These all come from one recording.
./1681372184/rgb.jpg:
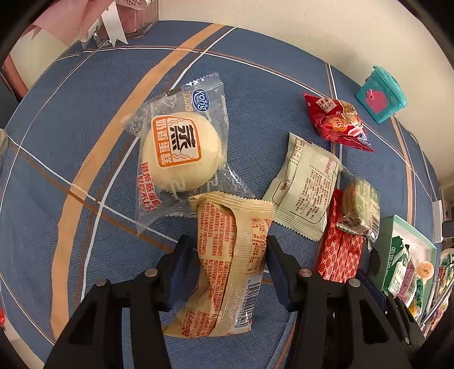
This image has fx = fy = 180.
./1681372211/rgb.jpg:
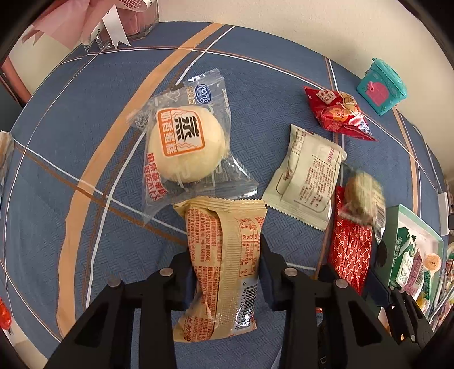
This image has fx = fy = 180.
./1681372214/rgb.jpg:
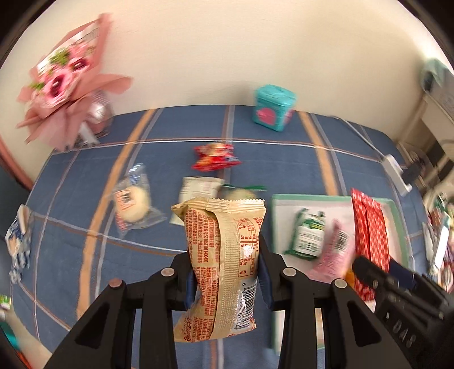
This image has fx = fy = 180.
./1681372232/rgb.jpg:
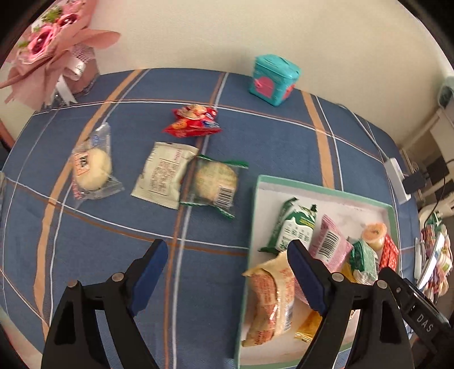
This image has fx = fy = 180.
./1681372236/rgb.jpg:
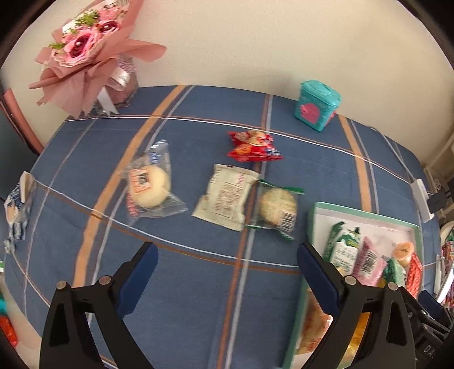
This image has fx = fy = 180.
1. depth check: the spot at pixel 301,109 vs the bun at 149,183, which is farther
spot at pixel 301,109
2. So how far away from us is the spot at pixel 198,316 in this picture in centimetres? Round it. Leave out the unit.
17
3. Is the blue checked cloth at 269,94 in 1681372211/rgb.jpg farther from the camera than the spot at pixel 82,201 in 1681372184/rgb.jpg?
Yep
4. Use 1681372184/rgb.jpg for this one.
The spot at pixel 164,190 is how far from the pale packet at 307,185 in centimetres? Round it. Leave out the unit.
11
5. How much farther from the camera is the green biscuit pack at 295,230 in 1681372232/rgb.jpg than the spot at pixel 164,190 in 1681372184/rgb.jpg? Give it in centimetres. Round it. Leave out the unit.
8
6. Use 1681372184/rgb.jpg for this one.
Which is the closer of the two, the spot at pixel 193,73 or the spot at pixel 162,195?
spot at pixel 162,195
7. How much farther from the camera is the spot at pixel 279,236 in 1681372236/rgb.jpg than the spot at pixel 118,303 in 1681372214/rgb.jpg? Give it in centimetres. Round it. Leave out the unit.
16
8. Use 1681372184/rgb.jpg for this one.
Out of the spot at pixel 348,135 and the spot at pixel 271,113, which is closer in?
spot at pixel 348,135
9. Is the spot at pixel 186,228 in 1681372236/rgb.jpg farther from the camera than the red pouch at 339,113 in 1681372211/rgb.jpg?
Yep
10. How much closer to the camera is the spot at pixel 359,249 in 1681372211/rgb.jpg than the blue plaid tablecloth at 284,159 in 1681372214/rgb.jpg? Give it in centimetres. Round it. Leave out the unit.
20
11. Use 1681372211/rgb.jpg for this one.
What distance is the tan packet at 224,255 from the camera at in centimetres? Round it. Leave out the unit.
8
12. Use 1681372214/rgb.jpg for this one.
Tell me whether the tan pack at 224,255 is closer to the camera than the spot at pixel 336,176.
Yep
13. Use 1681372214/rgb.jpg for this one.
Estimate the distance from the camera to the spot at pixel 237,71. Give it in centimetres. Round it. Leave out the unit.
35
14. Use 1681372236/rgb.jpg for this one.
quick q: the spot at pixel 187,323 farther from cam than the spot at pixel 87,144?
Nope
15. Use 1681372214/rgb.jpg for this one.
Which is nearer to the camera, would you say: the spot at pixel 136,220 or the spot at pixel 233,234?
spot at pixel 233,234
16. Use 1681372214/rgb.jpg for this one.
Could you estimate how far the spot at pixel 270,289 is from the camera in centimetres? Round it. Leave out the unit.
7
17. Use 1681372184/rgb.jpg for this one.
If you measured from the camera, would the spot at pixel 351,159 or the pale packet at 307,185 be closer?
pale packet at 307,185
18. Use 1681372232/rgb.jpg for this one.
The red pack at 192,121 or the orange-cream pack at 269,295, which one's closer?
orange-cream pack
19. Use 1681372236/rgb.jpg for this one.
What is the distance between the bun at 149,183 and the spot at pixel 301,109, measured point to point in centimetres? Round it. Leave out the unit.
32
